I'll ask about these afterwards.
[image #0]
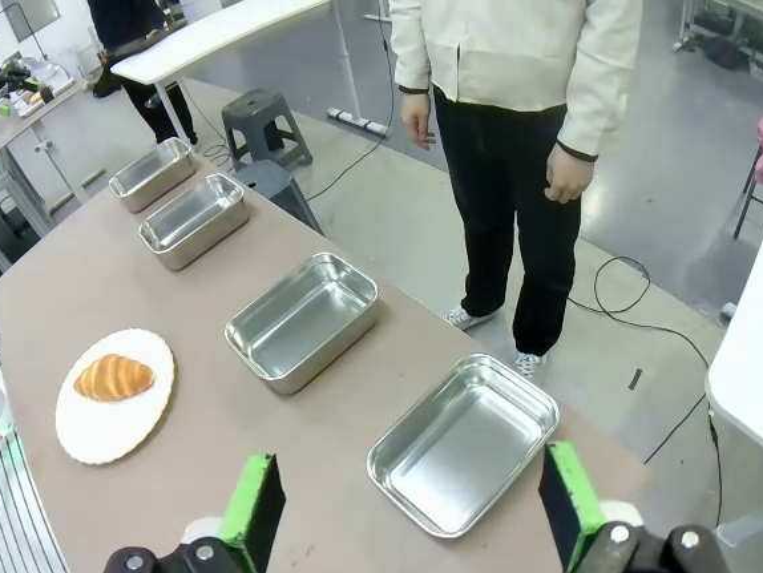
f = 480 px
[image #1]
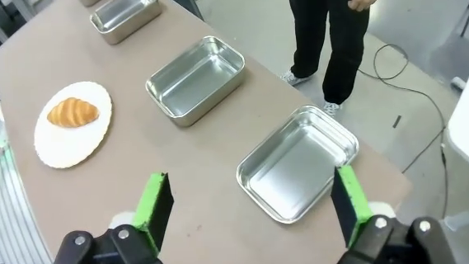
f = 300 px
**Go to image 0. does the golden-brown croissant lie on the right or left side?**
left

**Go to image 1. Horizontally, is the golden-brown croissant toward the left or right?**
left

